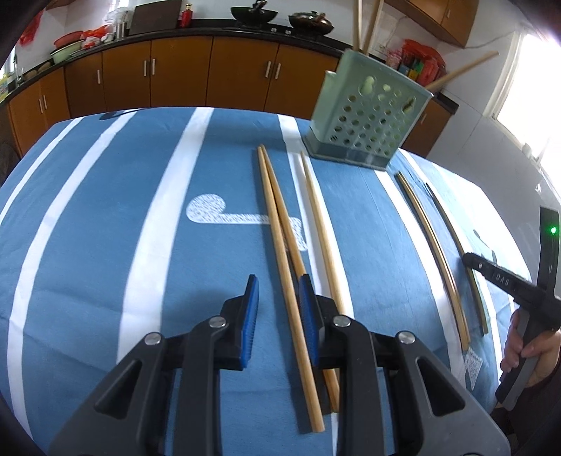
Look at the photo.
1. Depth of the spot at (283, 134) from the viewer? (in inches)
11.2 in
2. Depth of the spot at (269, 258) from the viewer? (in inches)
6.3 in
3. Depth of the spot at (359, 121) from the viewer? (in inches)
8.8 in
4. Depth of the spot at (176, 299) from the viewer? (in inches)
4.8 in
